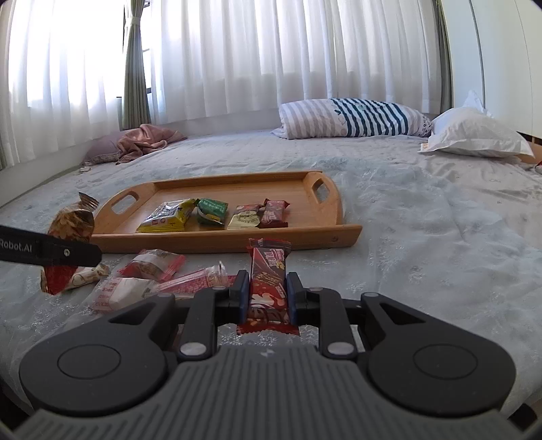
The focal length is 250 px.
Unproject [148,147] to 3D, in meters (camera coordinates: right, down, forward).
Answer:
(-0.605, -0.345, 1.133)

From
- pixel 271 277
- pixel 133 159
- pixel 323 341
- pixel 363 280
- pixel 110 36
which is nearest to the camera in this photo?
pixel 323 341

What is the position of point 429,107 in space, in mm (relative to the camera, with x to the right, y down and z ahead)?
(1149, -781, 1428)

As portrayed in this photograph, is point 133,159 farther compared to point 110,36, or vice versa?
point 110,36

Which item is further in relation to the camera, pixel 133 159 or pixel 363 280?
pixel 133 159

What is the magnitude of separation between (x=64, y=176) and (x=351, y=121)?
1499 millimetres

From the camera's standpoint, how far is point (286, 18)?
1.31m

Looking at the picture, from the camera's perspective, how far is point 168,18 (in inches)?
52.22

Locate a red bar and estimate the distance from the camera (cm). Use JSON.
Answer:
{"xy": [269, 270], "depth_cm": 14.0}

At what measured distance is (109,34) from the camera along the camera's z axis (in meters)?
1.13

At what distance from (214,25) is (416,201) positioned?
1765 millimetres

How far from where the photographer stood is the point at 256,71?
1.51 meters

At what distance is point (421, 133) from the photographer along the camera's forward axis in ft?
3.83

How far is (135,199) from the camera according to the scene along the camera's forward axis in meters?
0.43

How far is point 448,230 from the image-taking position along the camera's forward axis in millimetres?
268

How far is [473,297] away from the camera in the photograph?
15.4 centimetres

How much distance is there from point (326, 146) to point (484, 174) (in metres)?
0.60

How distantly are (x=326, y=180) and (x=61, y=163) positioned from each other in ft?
4.47
